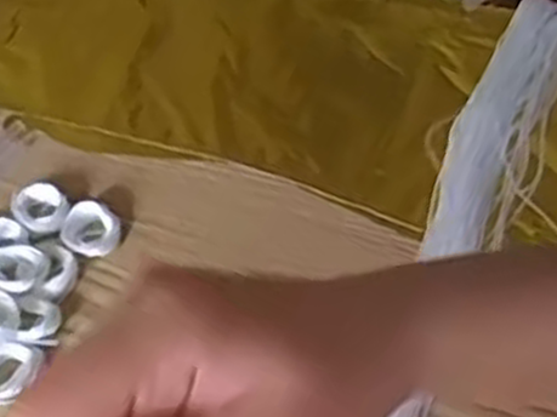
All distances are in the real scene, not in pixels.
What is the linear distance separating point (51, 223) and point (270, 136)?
11.5 centimetres

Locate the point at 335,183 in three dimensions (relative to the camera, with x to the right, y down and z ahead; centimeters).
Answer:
(2.9, -1.2, 47.5)

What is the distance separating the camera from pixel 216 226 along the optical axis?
1.546 ft

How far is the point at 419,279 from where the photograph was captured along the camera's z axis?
280 millimetres

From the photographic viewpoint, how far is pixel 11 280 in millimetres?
445

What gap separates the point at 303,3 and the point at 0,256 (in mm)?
212

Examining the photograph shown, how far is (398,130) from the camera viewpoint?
0.488m

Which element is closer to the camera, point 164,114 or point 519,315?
point 519,315

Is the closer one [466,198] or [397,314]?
[397,314]

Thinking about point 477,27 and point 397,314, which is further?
point 477,27

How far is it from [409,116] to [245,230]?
0.343 ft

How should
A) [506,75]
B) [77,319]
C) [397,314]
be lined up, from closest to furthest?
[397,314] → [77,319] → [506,75]

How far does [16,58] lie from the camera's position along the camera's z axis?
20.88 inches

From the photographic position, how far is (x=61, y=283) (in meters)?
0.452

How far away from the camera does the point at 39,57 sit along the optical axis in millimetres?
528

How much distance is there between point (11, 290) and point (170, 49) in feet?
0.505

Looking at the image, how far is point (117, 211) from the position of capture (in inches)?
18.68

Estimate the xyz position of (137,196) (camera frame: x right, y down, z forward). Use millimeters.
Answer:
(-69, -6, 479)

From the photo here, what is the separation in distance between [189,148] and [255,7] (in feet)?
0.297

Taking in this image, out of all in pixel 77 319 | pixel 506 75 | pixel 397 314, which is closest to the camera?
pixel 397 314

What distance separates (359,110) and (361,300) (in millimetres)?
243

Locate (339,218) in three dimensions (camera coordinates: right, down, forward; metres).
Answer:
(0.030, 0.005, 0.466)

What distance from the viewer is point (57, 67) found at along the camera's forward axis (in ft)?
1.719
